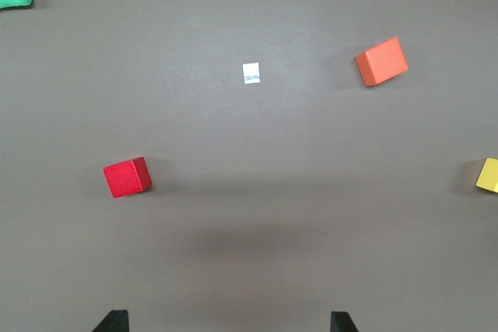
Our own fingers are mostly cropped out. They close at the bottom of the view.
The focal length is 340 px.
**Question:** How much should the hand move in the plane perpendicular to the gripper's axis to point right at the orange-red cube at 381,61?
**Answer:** That's 19.1 centimetres right and 21.4 centimetres up.

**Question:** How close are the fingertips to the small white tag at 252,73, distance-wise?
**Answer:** 43.6 centimetres.

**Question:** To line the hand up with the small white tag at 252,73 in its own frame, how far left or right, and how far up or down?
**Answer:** It's 0.9 centimetres right and 20.9 centimetres up.

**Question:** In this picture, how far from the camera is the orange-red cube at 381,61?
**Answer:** Somewhere near 47.7 centimetres.

